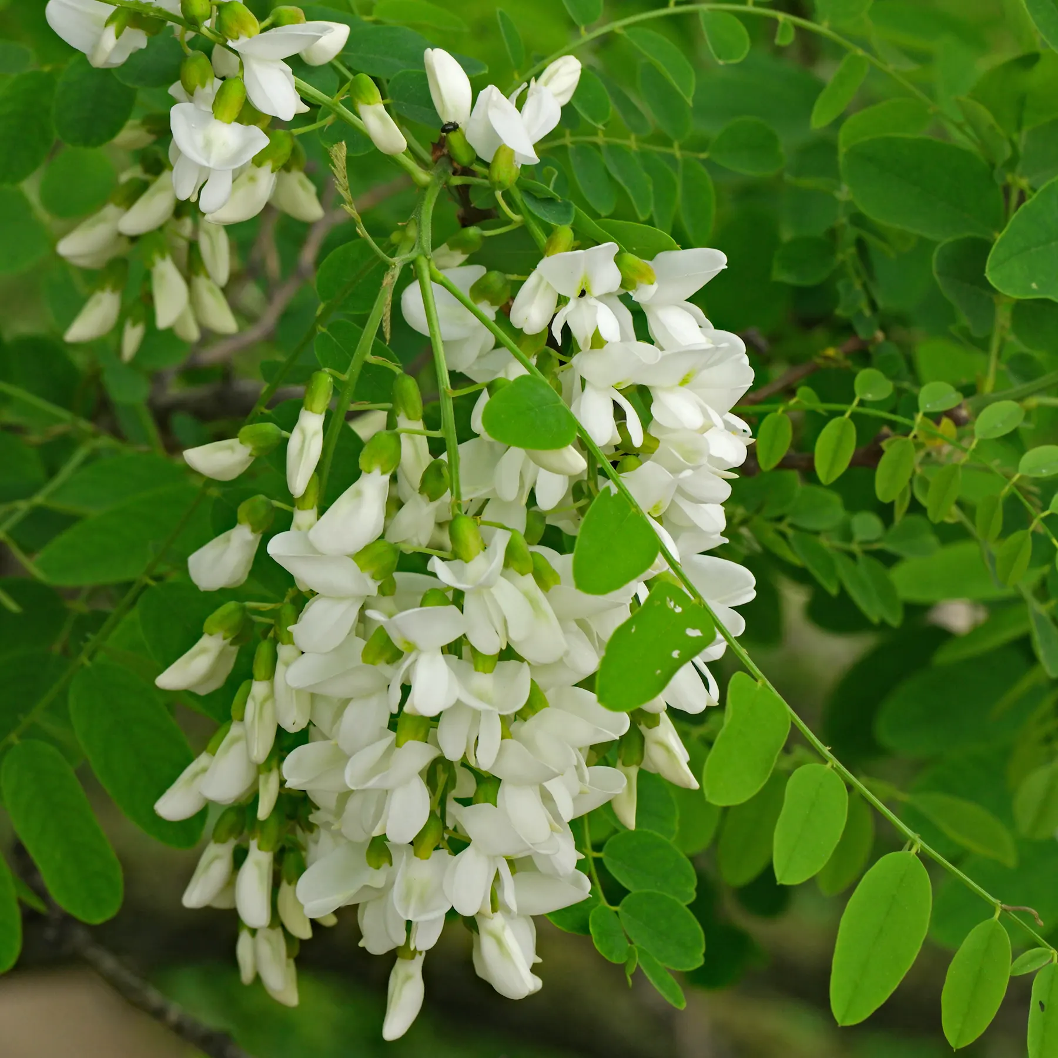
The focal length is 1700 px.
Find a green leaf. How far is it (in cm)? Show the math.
Pixel: (131, 746)
Edges: (93, 666), (184, 847)
Size in pixels = sqrt((184 - 93)**2 + (847 - 666)**2) = 203 px
True size ~ 4.9 cm
Depth = focal length * true size / size in pixels = 1700 * 4.9 / 203 = 41.0 cm
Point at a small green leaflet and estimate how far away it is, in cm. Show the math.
Pixel: (879, 936)
Edges: (843, 1024), (911, 853)
Size in pixels = sqrt((911 - 843)**2 + (1024 - 853)**2) = 184 px
True size ~ 3.9 cm
Depth = focal length * true size / size in pixels = 1700 * 3.9 / 184 = 36.0 cm
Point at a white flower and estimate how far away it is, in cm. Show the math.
Pixel: (448, 87)
Edges: (434, 47), (460, 124)
Size in pixels = sqrt((460 - 434)**2 + (124 - 47)**2) = 81 px
True size ~ 1.7 cm
Depth = focal length * true size / size in pixels = 1700 * 1.7 / 81 = 35.7 cm
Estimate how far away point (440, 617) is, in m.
0.312
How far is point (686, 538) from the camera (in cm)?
34.5
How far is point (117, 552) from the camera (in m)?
0.439
